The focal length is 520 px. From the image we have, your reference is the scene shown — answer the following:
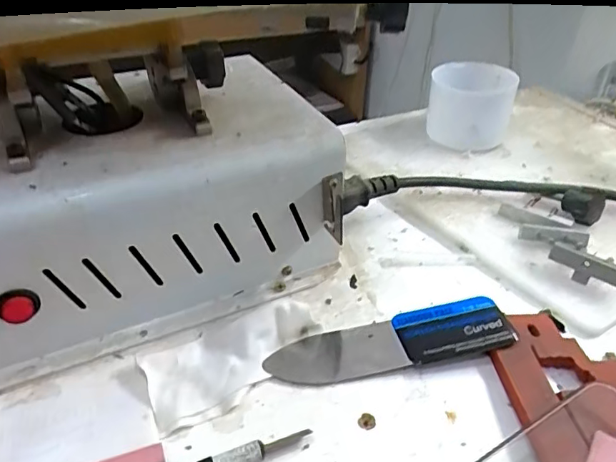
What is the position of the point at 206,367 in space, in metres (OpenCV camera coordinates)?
(-0.048, 0.064, 0.247)

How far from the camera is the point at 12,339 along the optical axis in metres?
0.237

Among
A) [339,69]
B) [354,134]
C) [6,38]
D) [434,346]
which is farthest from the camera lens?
[339,69]

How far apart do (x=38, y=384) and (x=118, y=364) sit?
0.116 feet

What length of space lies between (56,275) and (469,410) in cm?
19.0

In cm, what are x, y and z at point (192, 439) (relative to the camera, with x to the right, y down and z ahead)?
(-4.8, 8.7, 21.8)

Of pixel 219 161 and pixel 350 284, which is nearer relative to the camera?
pixel 219 161

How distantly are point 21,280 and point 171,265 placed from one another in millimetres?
65

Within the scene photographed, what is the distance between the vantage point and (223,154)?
240 millimetres

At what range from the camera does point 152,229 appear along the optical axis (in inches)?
9.44

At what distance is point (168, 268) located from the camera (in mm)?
257

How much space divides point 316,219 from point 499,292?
0.111m

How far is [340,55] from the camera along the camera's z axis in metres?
1.087

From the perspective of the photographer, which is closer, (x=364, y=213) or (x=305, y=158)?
(x=305, y=158)

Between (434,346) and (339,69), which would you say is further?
(339,69)

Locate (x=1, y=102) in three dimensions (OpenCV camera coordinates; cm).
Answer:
(-13.6, -5.7, 23.2)

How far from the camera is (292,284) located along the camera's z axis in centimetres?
29.3

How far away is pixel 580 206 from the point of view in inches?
12.65

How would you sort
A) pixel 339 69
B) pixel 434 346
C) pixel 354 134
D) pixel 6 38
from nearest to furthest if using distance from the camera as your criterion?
pixel 6 38
pixel 434 346
pixel 354 134
pixel 339 69

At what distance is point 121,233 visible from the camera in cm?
23.3

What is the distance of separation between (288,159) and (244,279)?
0.073 meters

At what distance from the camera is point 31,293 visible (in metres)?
0.228

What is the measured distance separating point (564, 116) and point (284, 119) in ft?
1.047
